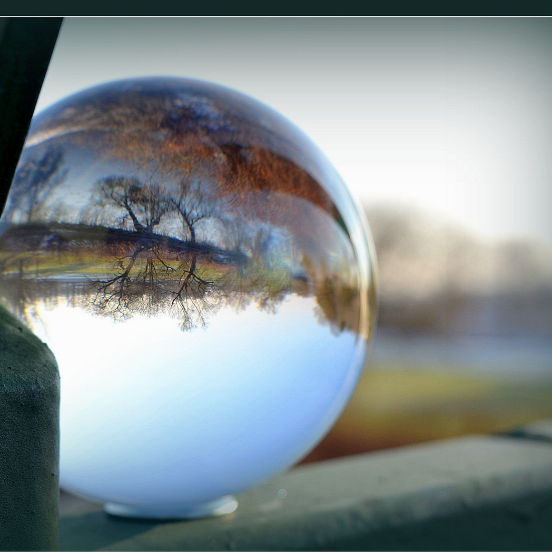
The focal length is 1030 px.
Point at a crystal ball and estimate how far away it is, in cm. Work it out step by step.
Position in the image: (183, 291)
Opposite edges: (143, 80), (226, 511)
Size in the image = sqrt((226 - 143)^2 + (511 - 80)^2) = 439 px
Real size: about 8.0 cm
Distance from the camera = focal length * real size / size in the image = 1030 * 8.0 / 439 = 18.8 cm
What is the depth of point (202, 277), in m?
0.180
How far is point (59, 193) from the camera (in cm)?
18.4
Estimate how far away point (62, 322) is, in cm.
18.4
